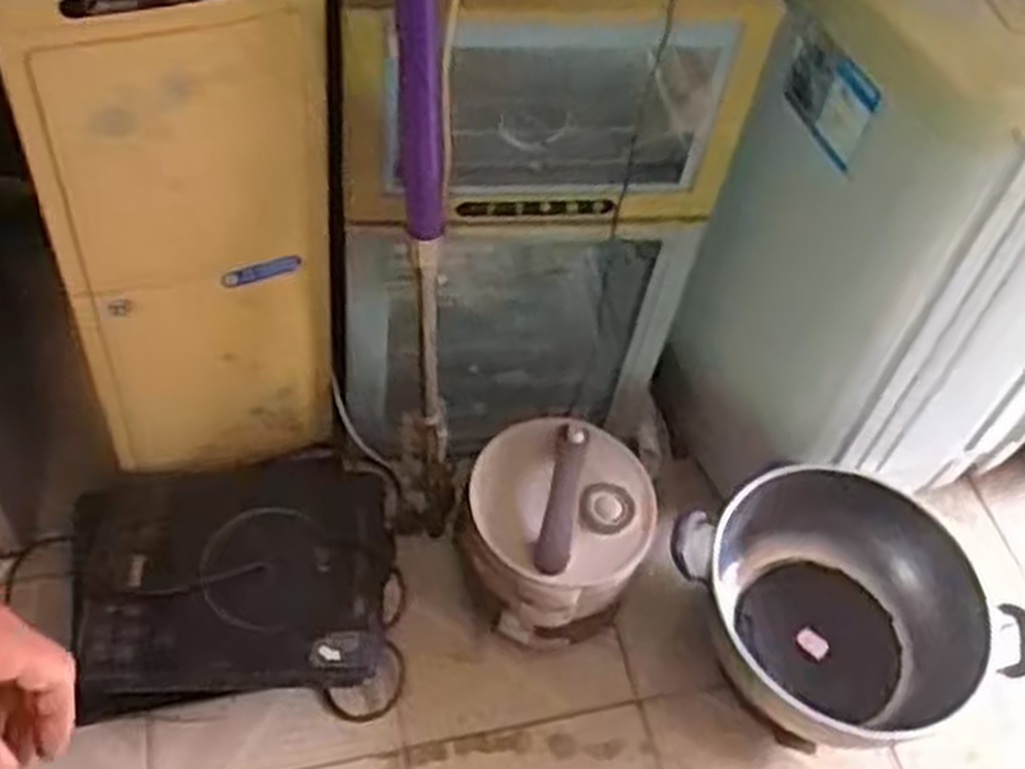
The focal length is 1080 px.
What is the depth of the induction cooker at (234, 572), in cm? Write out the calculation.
Edges: (72, 572), (396, 572)
Physical size ≈ 40.9 cm
Size in the image = 396 − 72 = 324 px
Distance from the camera = focal length × physical size / size in the image = 1080 × 40.9 / 324 = 136.3 cm
